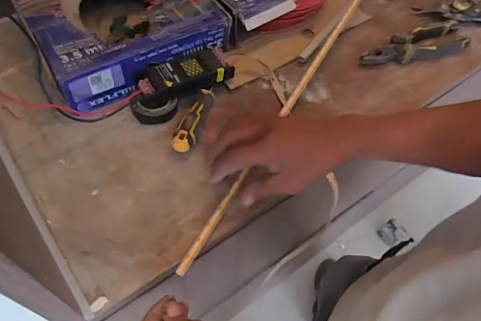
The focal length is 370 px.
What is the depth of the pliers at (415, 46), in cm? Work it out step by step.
Opposite edges: (359, 60), (469, 38)
Physical size across the view ~ 18.6 cm
Apparent size = sqrt((469 - 359)**2 + (60 - 38)**2) = 112 px
Depth = focal length * physical size / apparent size = 370 * 18.6 / 112 = 61.4 cm
